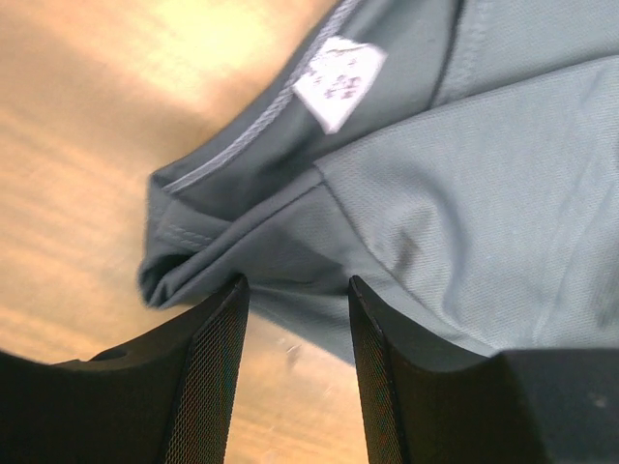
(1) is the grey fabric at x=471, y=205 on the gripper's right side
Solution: yes
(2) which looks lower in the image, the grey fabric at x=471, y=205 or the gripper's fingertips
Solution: In the image, the gripper's fingertips appear lower than the grey fabric at x=471, y=205.
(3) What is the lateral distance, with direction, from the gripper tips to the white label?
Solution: Best guess: 0.7 inches right.
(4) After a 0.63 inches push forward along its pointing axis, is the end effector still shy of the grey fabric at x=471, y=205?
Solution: yes
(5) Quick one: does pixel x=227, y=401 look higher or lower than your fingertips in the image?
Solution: In the image, pixel x=227, y=401 appears lower than the fingertips.
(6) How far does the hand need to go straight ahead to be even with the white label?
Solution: Around 2.1 inches forward.
